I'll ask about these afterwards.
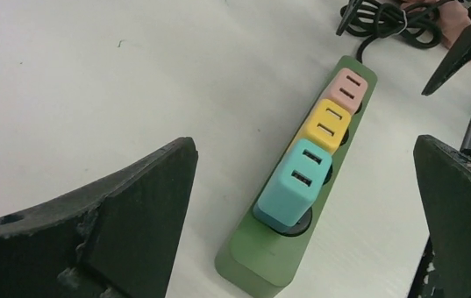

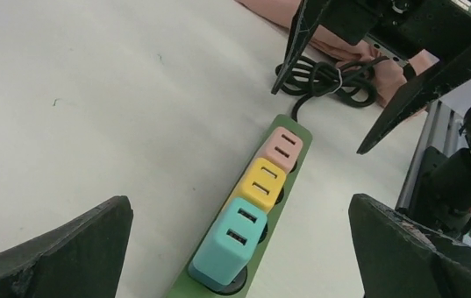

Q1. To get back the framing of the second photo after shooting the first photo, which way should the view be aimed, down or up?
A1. up

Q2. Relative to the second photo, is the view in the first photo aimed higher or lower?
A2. lower

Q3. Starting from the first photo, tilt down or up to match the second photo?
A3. up

